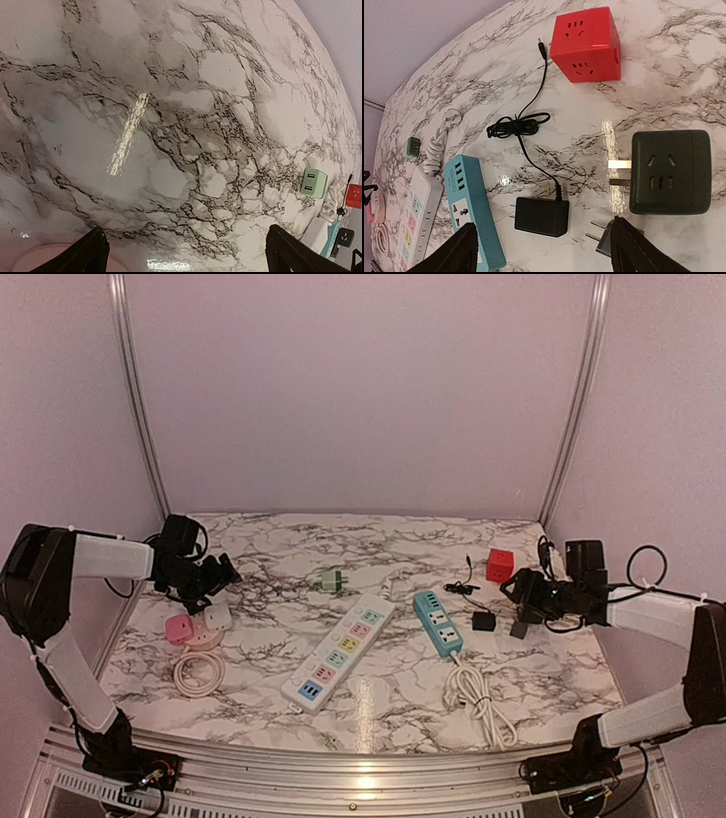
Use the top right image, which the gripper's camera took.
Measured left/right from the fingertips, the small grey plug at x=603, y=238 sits 5.0 centimeters right.
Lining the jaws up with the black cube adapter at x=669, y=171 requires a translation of 8.0 centimeters right and 2.2 centimeters up.
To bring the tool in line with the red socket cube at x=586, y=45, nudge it right.
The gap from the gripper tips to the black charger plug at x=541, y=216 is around 8.3 centimeters.
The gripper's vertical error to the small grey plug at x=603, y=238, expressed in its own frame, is 4.9 centimeters down.
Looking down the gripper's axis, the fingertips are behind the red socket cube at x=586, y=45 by 11.3 centimeters.
